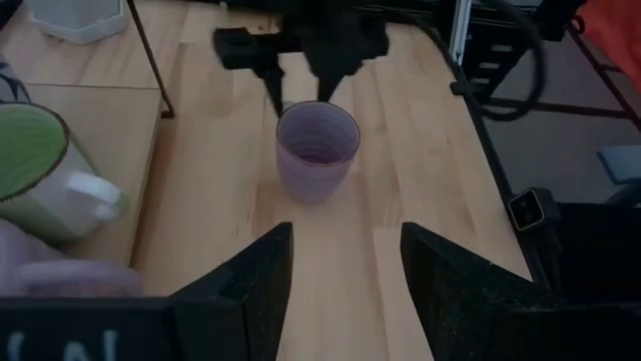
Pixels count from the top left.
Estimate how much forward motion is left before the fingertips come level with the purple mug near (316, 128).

0.285 meters

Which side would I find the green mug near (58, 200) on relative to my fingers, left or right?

left

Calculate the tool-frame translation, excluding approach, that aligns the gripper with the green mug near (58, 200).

0.202 meters left, then 0.035 meters down

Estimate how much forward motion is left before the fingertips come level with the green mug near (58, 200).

0.117 meters

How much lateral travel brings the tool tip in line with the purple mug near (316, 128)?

0.018 meters left

